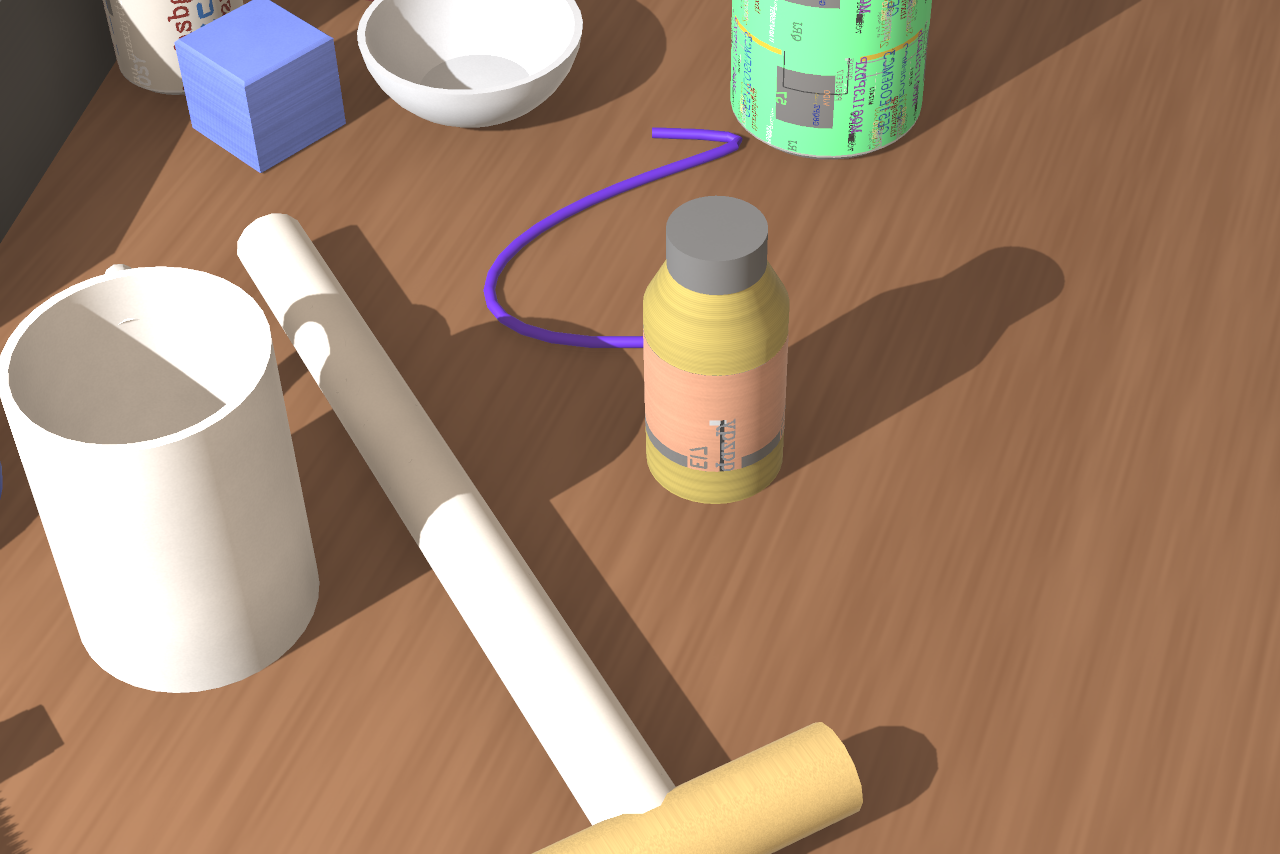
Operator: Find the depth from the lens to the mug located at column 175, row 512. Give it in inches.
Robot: 21.8
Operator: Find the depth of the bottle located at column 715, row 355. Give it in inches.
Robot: 24.0
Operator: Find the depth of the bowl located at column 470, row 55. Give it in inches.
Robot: 32.5
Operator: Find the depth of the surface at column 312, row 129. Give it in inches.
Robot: 31.0
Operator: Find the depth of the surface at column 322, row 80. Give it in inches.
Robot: 30.6
